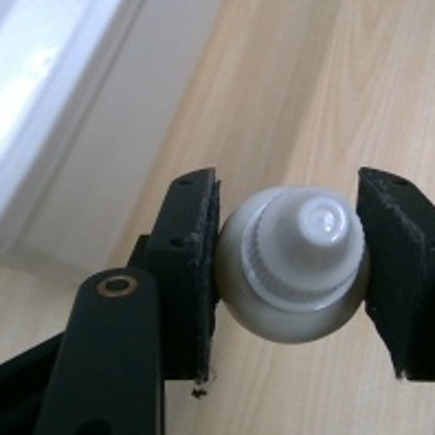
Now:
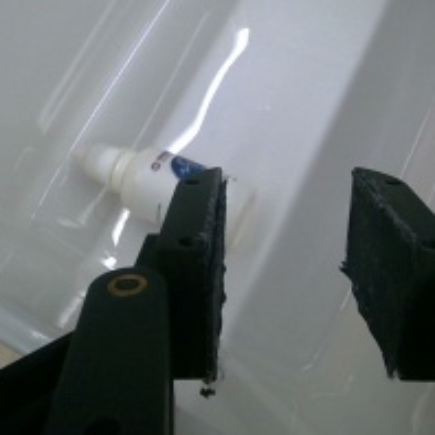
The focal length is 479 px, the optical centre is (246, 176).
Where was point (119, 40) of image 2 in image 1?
out of view
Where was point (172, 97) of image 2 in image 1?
out of view
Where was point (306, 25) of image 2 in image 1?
out of view
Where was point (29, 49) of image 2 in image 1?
out of view
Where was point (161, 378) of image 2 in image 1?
on the gripper
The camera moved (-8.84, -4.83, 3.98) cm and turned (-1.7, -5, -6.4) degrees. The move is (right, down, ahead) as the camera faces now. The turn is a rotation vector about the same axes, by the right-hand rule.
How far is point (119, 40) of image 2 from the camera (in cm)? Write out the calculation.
In image 1: out of view, so can't triangulate
Estimated depth ≈ 24.7 cm
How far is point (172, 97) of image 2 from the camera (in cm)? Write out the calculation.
In image 1: out of view, so can't triangulate
Estimated depth ≈ 24.3 cm
